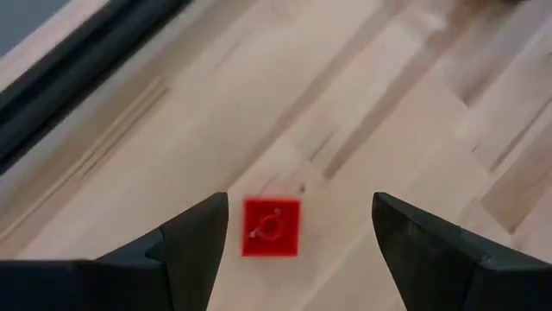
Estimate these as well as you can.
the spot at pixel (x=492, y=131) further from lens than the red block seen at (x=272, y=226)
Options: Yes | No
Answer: Yes
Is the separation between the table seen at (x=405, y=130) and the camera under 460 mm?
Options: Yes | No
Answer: Yes
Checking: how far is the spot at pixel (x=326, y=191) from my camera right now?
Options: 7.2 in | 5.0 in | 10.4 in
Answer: 7.2 in
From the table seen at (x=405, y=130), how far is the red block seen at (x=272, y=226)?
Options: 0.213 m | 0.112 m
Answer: 0.112 m
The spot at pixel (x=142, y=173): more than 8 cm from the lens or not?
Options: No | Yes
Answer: Yes
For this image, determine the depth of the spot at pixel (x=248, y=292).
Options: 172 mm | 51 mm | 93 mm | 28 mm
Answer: 172 mm
